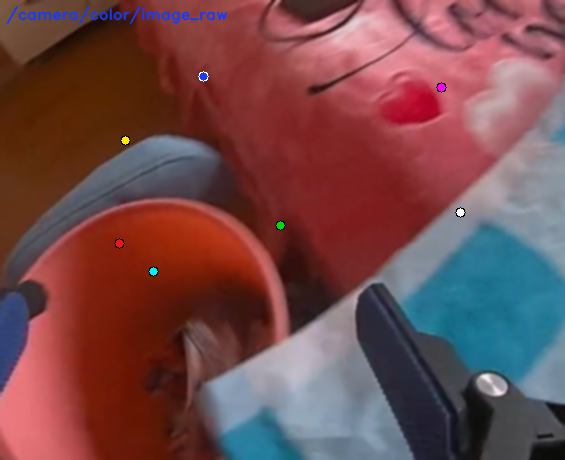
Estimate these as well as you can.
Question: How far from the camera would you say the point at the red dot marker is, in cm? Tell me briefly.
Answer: About 33.2 centimeters.

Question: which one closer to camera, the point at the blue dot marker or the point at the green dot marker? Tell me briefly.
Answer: The point at the green dot marker.

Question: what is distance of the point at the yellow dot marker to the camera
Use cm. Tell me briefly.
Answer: 114.5 centimeters or so.

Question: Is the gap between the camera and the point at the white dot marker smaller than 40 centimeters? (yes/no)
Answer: Yes.

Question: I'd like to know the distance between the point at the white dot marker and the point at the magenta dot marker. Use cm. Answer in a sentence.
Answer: It comes to 17.6 centimeters.

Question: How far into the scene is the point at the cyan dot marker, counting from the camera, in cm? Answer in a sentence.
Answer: That's 35.6 centimeters.

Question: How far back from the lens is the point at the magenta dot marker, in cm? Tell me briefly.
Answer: Estimated at 32.7 centimeters.

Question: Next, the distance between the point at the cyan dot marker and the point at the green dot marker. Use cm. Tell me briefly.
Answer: 15.2 centimeters

